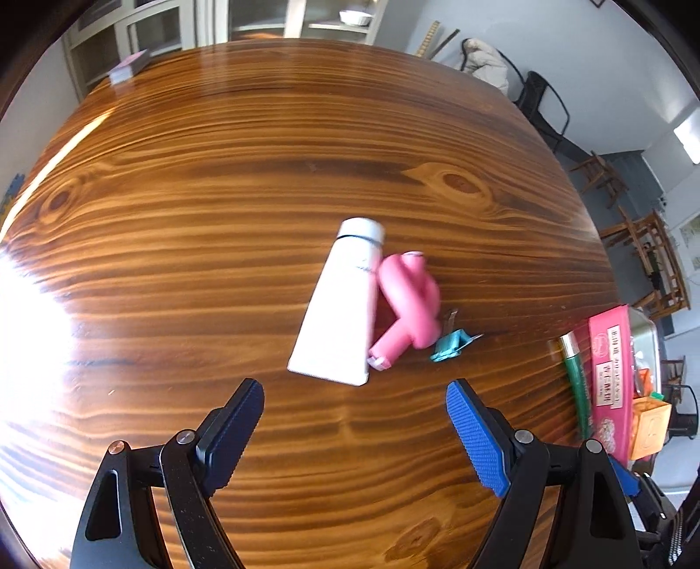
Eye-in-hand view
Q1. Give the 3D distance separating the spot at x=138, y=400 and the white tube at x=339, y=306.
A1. 147 millimetres

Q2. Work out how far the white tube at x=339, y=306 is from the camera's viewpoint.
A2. 157 millimetres

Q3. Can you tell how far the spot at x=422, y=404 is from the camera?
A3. 165 millimetres

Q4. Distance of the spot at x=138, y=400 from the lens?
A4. 124 millimetres

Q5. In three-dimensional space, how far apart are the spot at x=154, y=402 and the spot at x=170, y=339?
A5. 42 millimetres

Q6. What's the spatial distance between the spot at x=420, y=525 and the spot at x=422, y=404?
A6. 92 millimetres

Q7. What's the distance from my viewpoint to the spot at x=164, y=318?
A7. 144 millimetres

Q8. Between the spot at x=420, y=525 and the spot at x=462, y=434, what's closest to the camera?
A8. The spot at x=462, y=434

